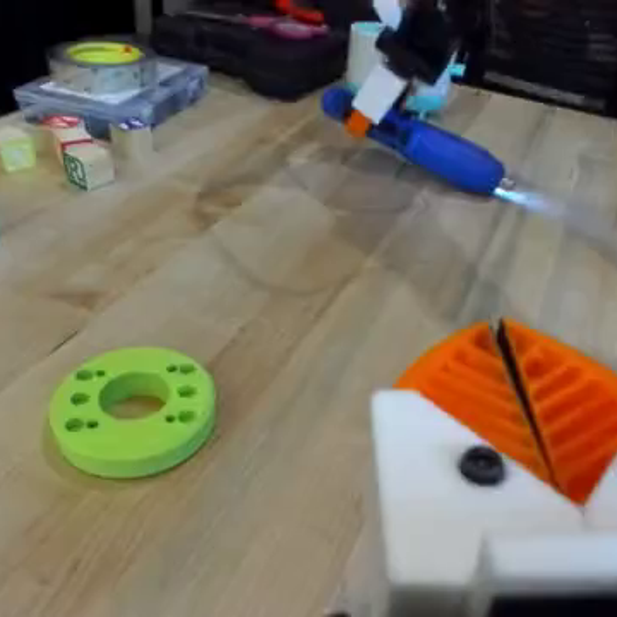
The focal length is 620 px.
**Width of the lime-green disc at (113,446) please.
1: 16.5 centimetres 2: 4.6 centimetres 3: 8.7 centimetres**
3

**How far does the camera sit from the lime-green disc at (113,446)?
1: 32.4 centimetres 2: 59.9 centimetres**
1

